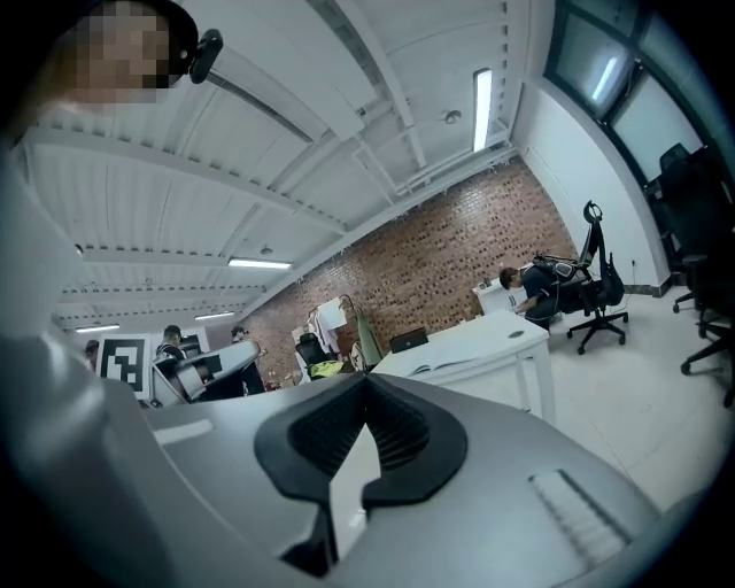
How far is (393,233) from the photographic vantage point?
2.921 meters

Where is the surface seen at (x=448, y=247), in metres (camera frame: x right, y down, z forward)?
(1.255, -0.645, 2.525)

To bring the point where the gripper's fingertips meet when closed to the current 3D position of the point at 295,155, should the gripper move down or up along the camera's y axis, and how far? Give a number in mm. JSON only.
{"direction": "up", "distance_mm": 1509}

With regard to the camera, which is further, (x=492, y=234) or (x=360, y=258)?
(x=360, y=258)

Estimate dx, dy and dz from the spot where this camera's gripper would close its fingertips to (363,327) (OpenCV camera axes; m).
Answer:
(-0.064, 0.576, 2.646)

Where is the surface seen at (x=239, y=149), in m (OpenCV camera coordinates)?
(-1.241, -1.345, 1.174)

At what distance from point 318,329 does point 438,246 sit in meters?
2.423

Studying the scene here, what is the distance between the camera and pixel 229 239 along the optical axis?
90.04 inches

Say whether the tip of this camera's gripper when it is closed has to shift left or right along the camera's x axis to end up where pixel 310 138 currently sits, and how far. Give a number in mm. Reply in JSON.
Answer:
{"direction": "left", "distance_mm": 488}

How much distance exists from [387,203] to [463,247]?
158.3 cm

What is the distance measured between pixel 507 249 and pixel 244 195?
3.506 metres

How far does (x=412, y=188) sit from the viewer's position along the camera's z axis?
266.0 centimetres

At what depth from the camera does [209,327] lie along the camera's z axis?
469.3 centimetres

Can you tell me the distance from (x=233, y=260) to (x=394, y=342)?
2.580 metres

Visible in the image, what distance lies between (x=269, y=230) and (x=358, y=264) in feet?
5.533

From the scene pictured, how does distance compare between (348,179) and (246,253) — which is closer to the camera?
(348,179)

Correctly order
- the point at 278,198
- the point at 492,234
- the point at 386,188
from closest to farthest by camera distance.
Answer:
the point at 278,198 < the point at 492,234 < the point at 386,188

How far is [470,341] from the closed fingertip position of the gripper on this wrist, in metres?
0.791

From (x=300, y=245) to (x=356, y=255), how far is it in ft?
4.023

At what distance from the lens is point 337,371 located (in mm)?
2527

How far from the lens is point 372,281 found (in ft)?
10.240

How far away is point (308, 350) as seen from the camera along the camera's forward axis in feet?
9.310

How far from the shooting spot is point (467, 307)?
7.924 feet

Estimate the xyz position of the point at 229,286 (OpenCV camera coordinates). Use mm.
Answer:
(-3468, -58, 3669)

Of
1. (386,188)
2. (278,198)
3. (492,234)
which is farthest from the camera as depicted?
(386,188)

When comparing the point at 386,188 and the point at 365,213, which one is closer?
the point at 386,188

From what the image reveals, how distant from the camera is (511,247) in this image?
6.878ft
